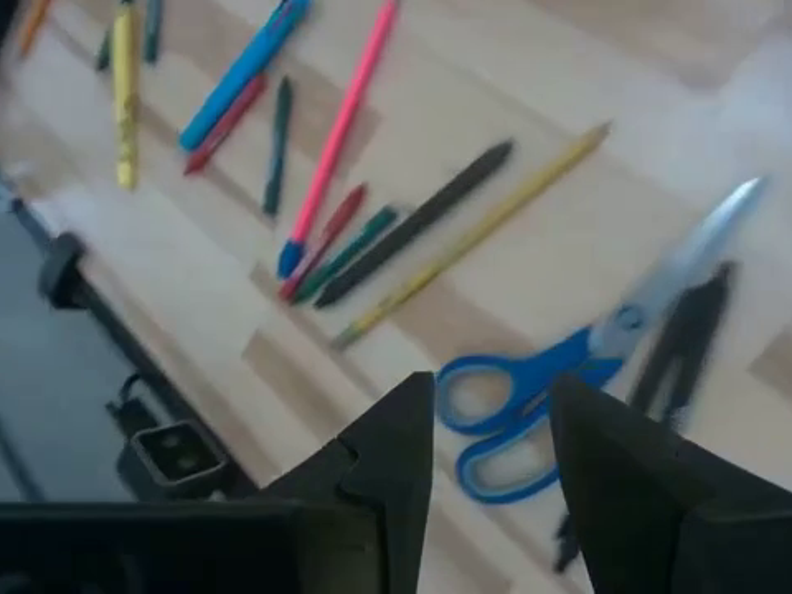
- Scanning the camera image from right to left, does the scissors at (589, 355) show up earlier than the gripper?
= yes
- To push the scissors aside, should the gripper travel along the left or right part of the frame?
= right
